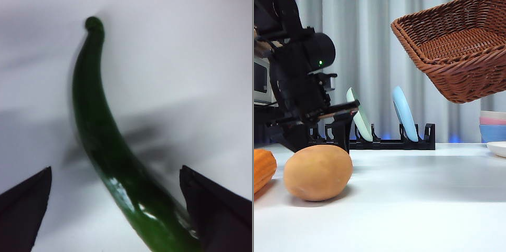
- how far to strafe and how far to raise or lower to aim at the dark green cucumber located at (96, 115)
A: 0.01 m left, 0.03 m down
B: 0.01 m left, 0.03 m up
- B
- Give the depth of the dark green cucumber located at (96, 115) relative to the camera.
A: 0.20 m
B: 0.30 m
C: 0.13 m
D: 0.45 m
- C
